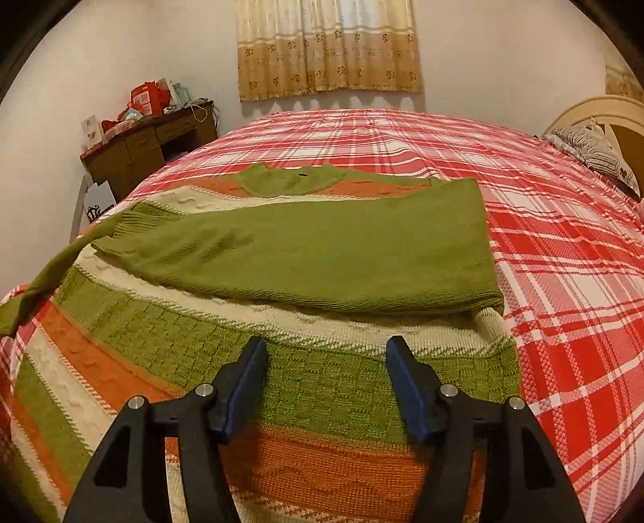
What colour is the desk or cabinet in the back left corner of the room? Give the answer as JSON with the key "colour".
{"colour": "brown"}
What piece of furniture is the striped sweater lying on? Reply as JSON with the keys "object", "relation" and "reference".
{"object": "striped sweater", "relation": "on", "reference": "bed"}
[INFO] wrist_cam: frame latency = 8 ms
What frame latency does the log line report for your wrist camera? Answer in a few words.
8 ms
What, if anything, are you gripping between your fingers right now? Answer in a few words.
Nothing, the fingers are open
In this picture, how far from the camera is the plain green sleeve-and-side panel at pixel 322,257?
157 millimetres
